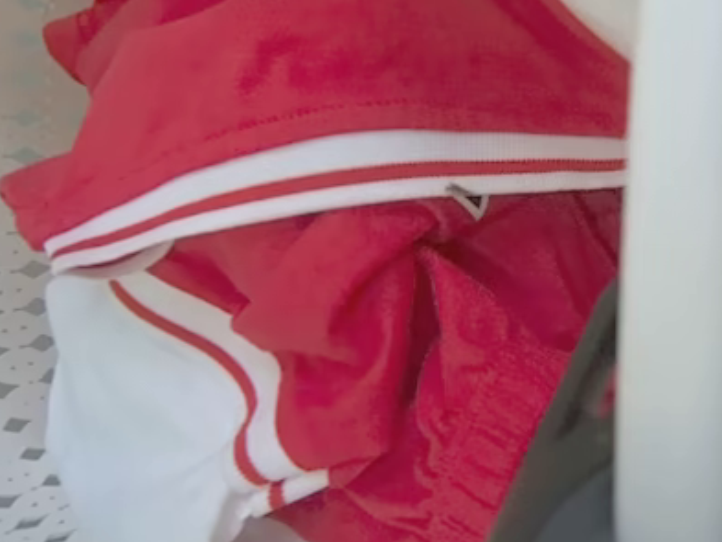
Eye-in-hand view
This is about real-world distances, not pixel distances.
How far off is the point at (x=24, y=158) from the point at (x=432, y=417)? 161 mm
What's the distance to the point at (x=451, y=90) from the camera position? 196 mm
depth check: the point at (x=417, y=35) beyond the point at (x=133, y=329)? No
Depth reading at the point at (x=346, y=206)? 199 mm
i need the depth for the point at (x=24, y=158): 299 mm
